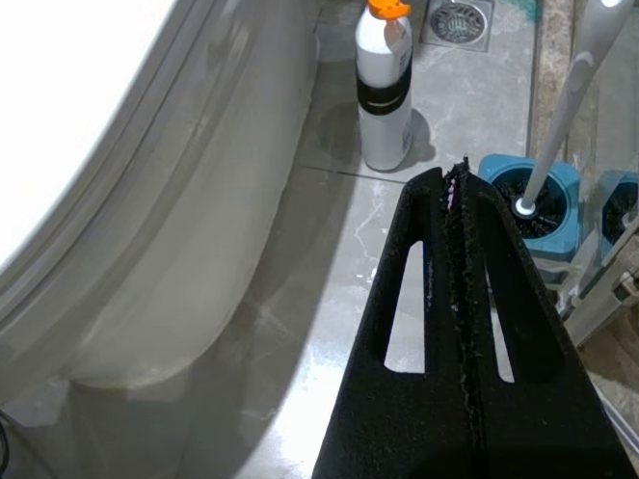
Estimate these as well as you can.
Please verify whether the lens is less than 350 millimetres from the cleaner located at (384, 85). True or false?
False
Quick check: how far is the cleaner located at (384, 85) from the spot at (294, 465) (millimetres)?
It comes to 414 millimetres.
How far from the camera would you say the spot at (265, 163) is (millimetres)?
I'd say 729 millimetres.
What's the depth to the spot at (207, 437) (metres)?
Estimated at 0.69 metres.
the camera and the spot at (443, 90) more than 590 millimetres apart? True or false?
True
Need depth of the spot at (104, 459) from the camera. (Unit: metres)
That's 0.70 metres.
